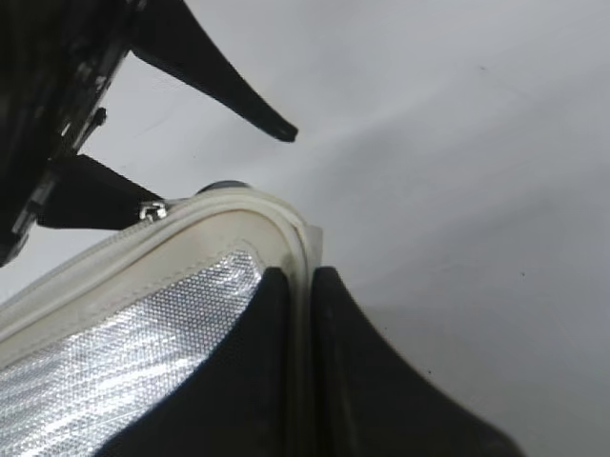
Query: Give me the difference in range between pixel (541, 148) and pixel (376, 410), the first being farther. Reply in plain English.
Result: The extra depth of pixel (541, 148) over pixel (376, 410) is 0.159 m.
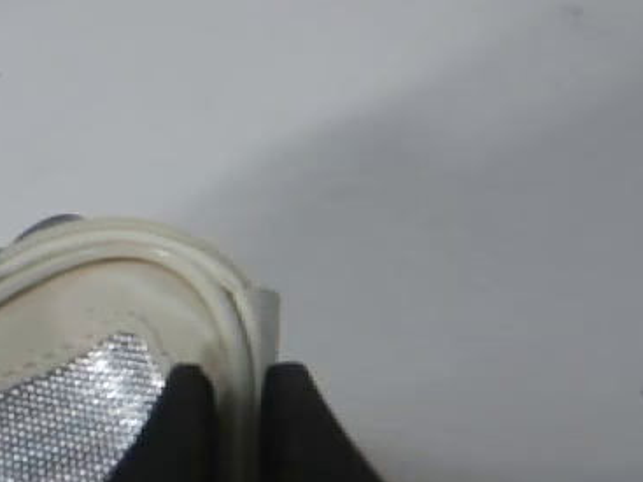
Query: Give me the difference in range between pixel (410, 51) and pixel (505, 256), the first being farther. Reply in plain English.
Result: The extra depth of pixel (410, 51) over pixel (505, 256) is 0.036 m.
